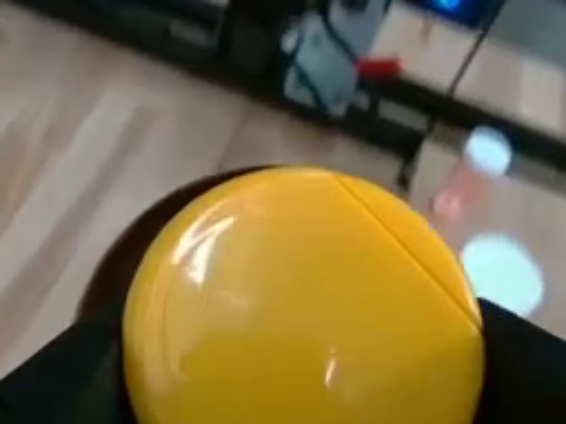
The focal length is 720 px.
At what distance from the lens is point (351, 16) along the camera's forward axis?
0.522 metres

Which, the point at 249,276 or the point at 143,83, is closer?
the point at 249,276

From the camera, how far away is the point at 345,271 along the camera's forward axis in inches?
3.61

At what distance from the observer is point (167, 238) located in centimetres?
9.2

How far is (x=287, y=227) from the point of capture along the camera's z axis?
92 millimetres

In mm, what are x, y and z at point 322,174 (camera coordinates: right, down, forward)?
(5, -5, 96)

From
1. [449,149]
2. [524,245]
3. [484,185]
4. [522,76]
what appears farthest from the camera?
[522,76]

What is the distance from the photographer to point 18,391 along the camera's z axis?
0.240ft

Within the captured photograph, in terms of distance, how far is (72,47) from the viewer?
54.9 cm

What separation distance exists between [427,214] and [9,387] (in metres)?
0.414

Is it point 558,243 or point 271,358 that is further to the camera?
point 558,243

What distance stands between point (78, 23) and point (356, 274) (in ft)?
1.695

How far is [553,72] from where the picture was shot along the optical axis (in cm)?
67.0

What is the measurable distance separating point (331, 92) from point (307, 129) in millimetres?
33

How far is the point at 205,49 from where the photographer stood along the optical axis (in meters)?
0.552

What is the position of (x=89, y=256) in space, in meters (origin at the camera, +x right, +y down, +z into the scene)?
(-0.120, 0.027, 0.445)

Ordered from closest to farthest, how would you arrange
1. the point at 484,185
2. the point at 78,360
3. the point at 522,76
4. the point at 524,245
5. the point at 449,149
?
the point at 78,360, the point at 484,185, the point at 524,245, the point at 449,149, the point at 522,76

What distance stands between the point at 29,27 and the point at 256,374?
0.527 metres

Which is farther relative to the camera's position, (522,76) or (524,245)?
(522,76)

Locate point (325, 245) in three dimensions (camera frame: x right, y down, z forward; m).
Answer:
(0.005, 0.004, 0.092)

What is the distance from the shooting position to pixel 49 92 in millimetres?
517

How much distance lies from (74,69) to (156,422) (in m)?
0.488
